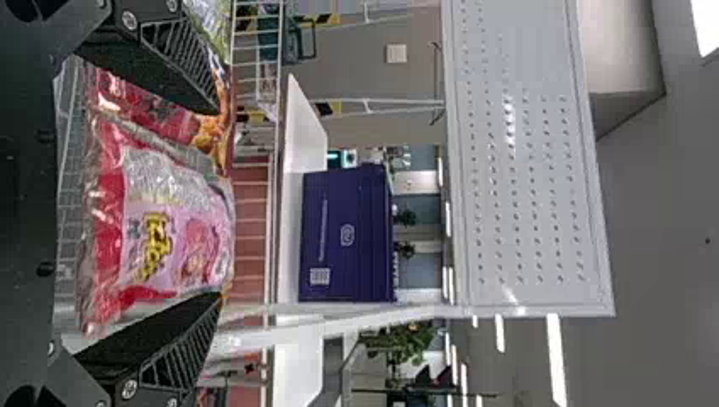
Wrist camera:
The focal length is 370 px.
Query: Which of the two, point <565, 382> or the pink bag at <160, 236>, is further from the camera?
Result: It would be point <565, 382>.
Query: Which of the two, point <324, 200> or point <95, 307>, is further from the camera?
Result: It would be point <324, 200>.
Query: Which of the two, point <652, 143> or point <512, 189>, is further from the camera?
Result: It would be point <652, 143>.
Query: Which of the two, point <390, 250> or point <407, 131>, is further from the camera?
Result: It would be point <407, 131>.
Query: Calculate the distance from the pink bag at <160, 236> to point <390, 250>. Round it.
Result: 3 ft
